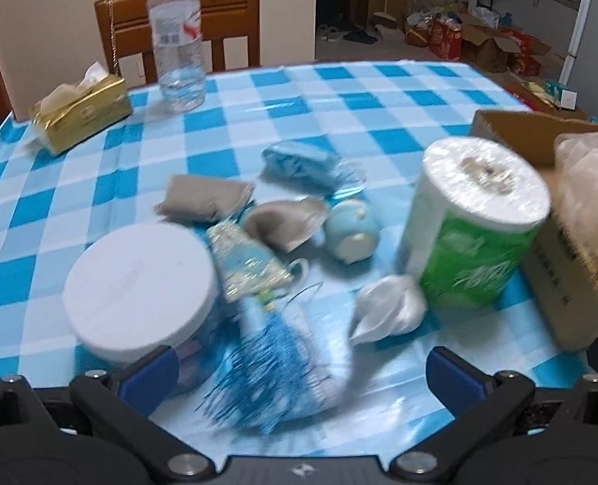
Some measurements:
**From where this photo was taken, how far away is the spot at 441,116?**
Maybe 50.0cm.

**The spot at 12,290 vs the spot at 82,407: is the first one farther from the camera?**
Yes.

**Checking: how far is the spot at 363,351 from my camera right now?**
25.7cm or so.

